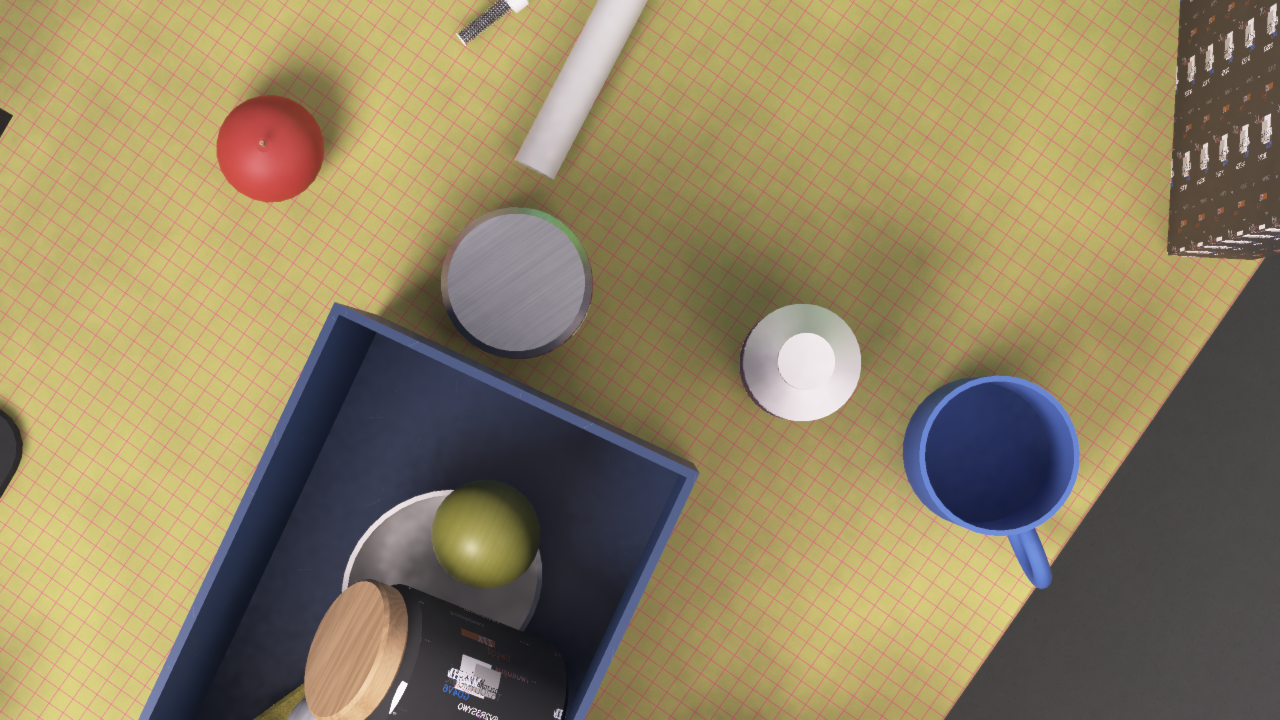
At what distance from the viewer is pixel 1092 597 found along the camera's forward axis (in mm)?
2389

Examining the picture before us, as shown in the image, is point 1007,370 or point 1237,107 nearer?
point 1237,107

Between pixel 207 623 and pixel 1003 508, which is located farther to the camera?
pixel 1003 508

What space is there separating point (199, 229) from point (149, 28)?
4.67 inches

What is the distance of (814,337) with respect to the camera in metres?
1.533

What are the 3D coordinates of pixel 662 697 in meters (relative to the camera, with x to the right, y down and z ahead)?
(0.013, 0.192, 1.667)

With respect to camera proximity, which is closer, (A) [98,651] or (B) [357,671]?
(B) [357,671]

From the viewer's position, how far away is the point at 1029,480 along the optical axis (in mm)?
1664

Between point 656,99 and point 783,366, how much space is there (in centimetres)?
21.6

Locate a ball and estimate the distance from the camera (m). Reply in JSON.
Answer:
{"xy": [485, 534], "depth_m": 1.544}

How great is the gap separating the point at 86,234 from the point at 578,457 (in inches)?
12.16

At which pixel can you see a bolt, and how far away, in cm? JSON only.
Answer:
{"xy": [490, 18], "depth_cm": 166.2}

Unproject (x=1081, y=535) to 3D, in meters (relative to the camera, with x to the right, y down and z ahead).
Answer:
(0.361, 0.143, 2.390)

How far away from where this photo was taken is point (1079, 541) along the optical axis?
2.389 m

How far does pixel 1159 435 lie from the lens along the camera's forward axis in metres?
2.390

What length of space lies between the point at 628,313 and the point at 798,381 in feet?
0.553

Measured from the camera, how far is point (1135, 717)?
2387 mm

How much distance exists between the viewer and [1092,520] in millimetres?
2390

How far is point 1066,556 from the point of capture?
238.9cm
